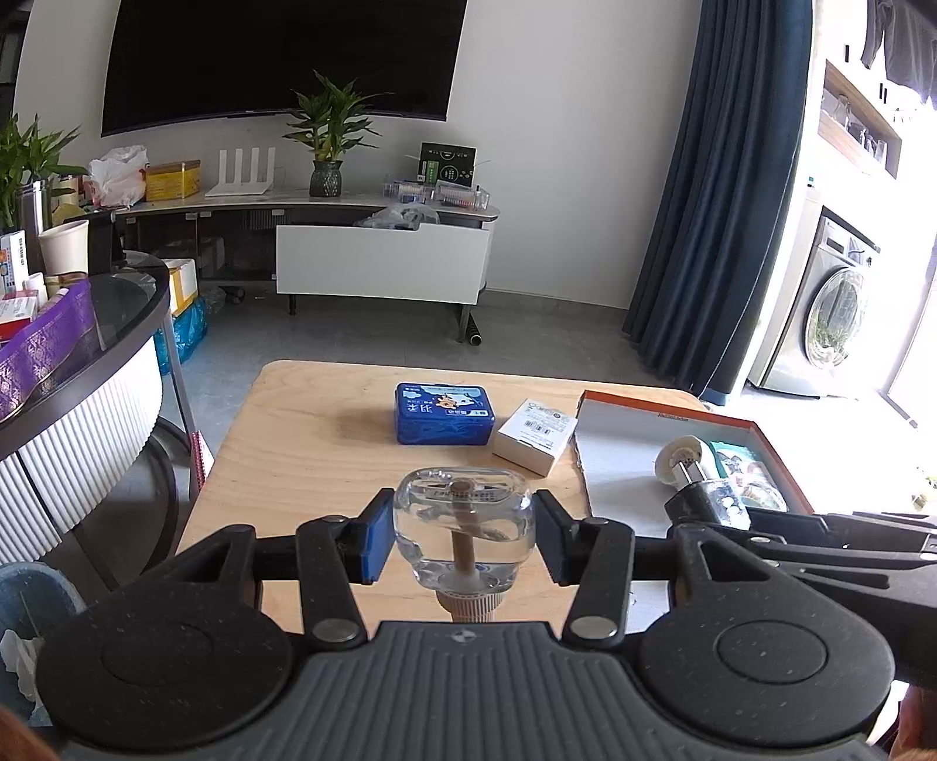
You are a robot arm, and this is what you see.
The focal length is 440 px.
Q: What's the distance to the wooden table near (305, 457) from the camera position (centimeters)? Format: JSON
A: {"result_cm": 35.2}
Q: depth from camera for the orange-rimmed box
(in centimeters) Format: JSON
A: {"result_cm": 42.8}
